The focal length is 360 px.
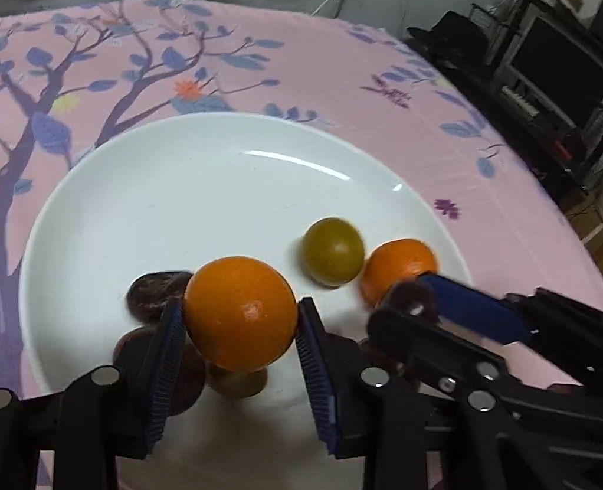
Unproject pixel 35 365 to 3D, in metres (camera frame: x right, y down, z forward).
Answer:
(-0.101, 0.050, 0.108)

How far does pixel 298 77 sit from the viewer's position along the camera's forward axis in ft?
1.23

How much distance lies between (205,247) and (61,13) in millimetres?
390

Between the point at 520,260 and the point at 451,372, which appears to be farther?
the point at 520,260

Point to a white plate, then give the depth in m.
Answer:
(185, 197), 0.216 m

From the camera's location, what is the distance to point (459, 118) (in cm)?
42.8

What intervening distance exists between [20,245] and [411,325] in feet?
0.66

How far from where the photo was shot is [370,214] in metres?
0.26

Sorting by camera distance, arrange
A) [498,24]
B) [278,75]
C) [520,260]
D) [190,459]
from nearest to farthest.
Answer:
[190,459], [520,260], [278,75], [498,24]

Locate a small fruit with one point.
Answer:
[238, 379]

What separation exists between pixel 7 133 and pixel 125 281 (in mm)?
165

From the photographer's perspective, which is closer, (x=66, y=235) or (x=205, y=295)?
(x=205, y=295)

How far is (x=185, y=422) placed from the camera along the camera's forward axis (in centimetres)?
14.3

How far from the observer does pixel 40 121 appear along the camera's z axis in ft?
0.70

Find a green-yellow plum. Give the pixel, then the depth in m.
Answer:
(332,251), 0.195 m

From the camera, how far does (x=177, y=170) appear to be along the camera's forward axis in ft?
0.72

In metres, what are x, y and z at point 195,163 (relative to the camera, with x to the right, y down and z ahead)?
(-0.070, -0.054, 0.229)

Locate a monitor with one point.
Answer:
(564, 66)

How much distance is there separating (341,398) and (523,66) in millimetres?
1570

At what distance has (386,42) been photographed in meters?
0.54

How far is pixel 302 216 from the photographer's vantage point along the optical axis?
0.24 metres
